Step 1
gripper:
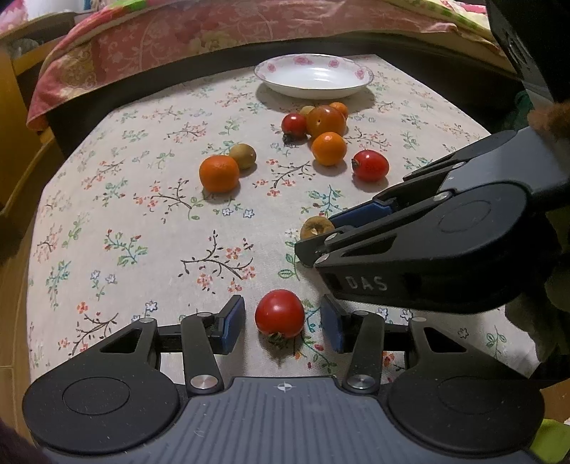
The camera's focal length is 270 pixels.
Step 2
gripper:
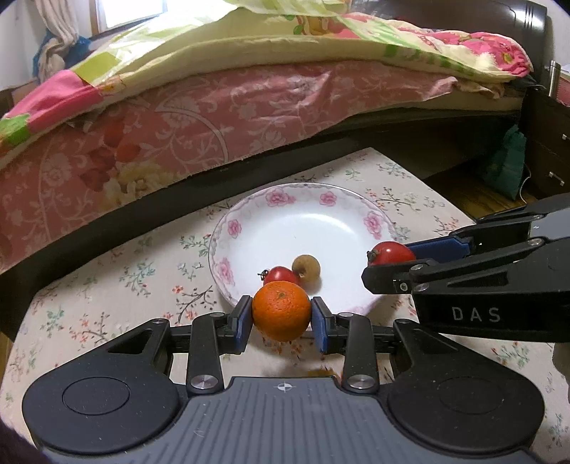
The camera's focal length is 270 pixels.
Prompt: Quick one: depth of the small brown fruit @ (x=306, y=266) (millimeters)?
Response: 226

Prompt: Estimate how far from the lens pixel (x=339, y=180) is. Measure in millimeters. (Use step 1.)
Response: 234

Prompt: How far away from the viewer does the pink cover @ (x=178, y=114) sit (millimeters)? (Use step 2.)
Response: 253

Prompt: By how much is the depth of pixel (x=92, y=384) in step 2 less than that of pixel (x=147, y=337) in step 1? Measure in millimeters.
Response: 33

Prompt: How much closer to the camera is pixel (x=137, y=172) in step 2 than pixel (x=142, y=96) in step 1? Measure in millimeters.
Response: 127

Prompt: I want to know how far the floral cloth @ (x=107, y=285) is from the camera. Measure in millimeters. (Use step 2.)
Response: 246

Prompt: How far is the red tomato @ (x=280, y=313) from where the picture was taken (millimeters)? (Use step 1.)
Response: 139

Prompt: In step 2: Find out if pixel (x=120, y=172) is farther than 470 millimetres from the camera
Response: no

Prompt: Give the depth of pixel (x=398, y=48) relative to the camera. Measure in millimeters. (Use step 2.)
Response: 325

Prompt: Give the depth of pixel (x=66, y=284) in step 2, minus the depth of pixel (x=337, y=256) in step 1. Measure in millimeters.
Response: 136

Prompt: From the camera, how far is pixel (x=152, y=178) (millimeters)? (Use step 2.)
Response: 265

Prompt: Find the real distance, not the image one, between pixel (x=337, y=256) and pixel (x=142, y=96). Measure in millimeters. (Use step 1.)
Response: 473

